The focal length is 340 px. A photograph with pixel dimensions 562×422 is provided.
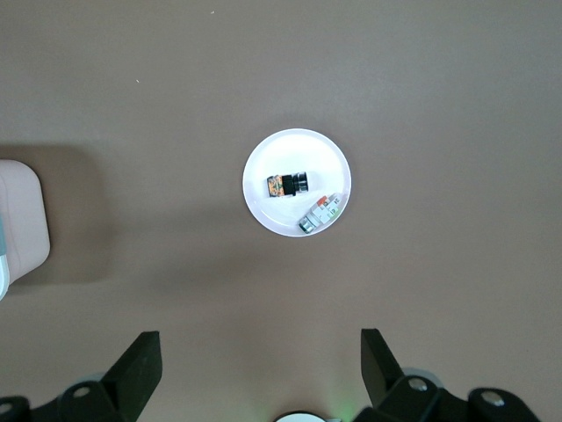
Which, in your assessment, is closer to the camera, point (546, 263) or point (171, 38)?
point (171, 38)

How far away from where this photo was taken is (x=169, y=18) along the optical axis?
54.8 cm

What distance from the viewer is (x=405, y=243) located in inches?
24.12

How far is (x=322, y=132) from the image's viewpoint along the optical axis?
1.900ft

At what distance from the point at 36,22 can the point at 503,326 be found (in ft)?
3.223

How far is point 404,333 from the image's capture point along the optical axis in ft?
2.121

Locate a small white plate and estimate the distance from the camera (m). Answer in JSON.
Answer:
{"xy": [291, 150], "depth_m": 0.582}

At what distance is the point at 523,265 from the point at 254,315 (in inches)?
19.93

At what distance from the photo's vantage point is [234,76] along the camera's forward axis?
564 millimetres

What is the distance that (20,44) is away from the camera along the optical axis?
559mm

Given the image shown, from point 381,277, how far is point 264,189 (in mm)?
268

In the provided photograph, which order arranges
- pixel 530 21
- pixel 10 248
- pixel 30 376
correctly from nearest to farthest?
pixel 10 248, pixel 530 21, pixel 30 376

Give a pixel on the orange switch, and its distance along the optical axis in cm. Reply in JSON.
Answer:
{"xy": [289, 184], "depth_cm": 56.6}

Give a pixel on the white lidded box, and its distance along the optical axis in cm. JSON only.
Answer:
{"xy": [19, 220], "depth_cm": 52.8}

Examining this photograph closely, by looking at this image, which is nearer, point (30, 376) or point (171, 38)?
point (171, 38)

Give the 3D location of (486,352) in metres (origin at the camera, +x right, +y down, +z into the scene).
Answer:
(0.395, 0.270, 0.651)

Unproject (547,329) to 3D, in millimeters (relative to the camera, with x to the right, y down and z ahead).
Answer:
(503, 222, 640)

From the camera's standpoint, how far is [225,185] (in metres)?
0.600

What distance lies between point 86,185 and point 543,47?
80.6 centimetres

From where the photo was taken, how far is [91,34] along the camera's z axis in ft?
1.819
